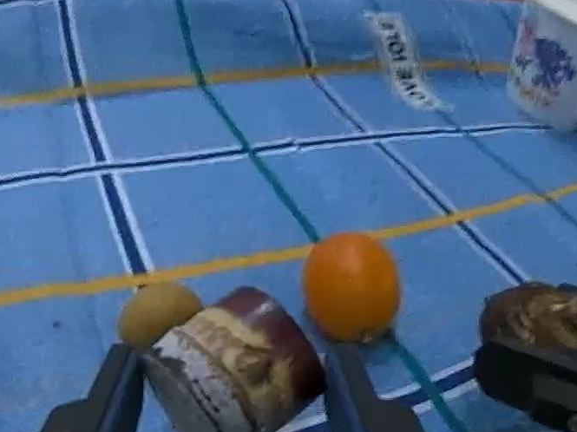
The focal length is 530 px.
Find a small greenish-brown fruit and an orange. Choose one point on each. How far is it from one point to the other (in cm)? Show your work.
Small greenish-brown fruit: at (162, 306), depth ≈ 16.6 cm
Orange: at (350, 283), depth ≈ 17.5 cm
Difference in the image plane ≈ 6.2 cm
Depth difference = 17.5 − 16.6 = 0.9 cm
Total distance = √(difference in the image plane² + depth difference²) = √(6.2² + 0.9²) = 6.3 cm
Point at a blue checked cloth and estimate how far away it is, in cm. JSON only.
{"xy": [114, 99], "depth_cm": 30.8}
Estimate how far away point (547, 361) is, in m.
0.114
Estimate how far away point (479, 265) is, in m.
0.220
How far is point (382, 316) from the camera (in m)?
0.177
